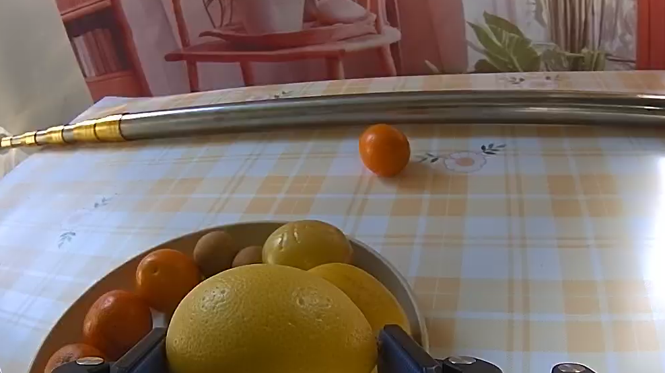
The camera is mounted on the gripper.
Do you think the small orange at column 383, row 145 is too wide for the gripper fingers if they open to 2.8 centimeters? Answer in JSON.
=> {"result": true}
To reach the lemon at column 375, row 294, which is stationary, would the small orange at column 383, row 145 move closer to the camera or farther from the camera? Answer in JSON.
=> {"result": "closer"}
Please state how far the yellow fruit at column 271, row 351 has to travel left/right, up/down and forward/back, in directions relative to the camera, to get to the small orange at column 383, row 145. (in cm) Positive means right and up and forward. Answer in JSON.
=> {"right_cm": 8, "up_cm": 8, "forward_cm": 23}
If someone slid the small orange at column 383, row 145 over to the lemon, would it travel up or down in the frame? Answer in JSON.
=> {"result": "down"}
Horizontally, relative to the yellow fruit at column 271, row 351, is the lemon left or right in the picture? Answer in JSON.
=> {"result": "right"}
